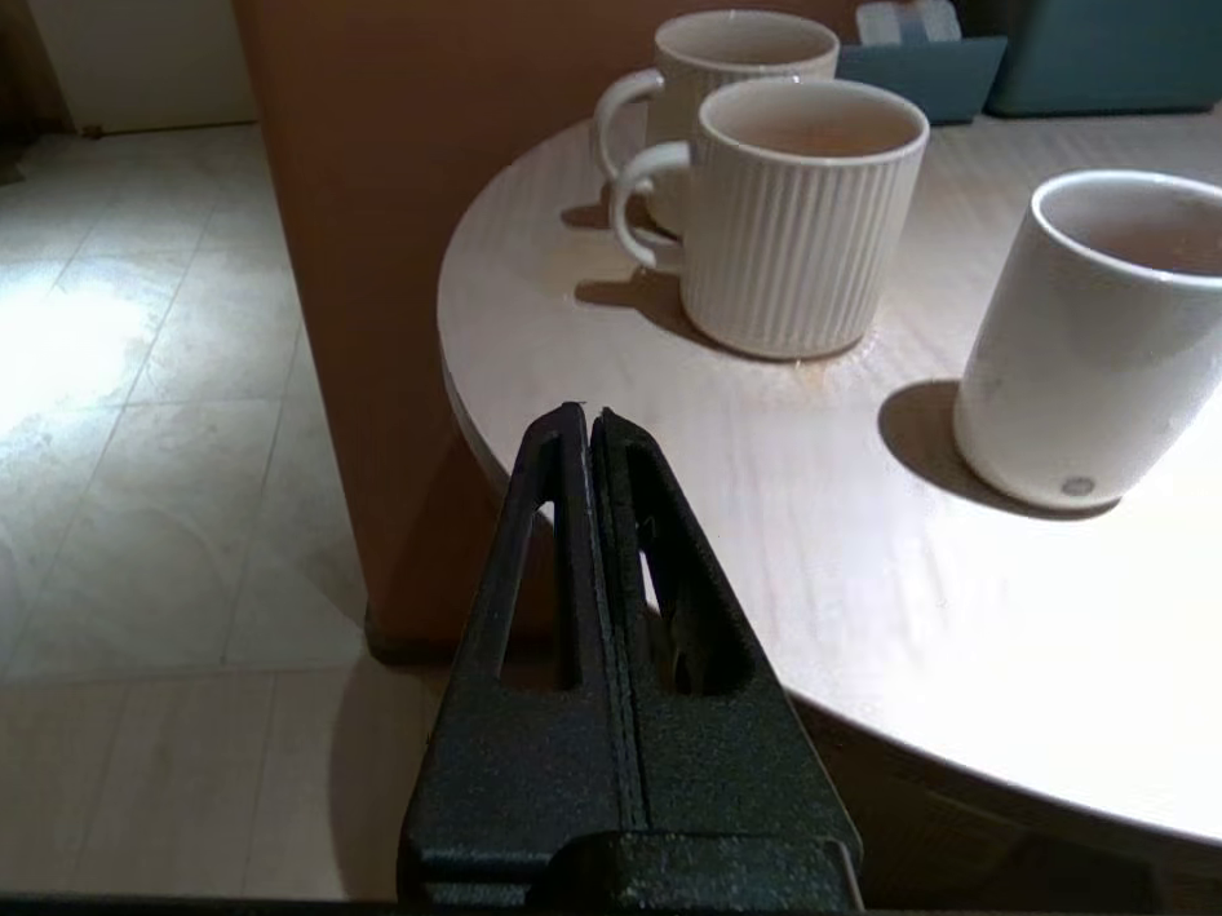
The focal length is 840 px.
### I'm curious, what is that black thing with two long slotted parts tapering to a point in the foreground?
A gripper

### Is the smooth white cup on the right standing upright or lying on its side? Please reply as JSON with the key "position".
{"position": "upright"}

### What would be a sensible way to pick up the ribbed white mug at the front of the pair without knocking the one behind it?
Grip it gently by its handle and lift it straight up before moving it away.

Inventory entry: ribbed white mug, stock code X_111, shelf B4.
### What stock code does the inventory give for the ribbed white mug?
The stock code for the ribbed white mug is X_111.

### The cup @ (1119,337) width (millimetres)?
The breadth of the cup @ (1119,337) is about 79 mm.

